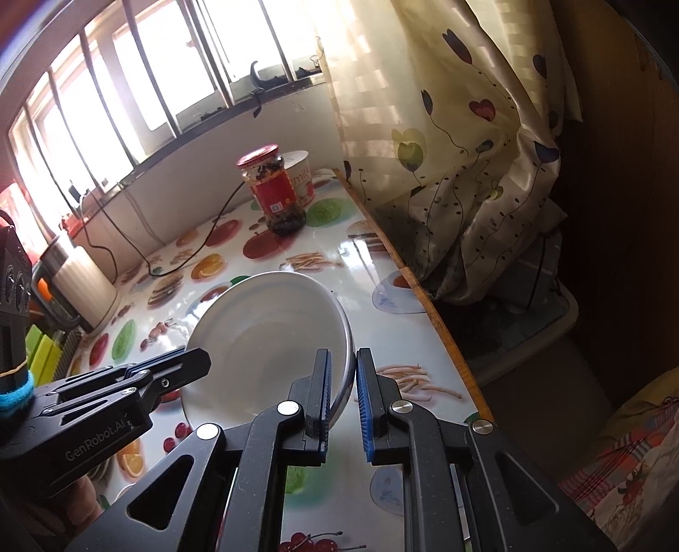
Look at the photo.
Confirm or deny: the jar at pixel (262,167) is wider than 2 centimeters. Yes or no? yes
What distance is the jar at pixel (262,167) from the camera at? 12.6 inches
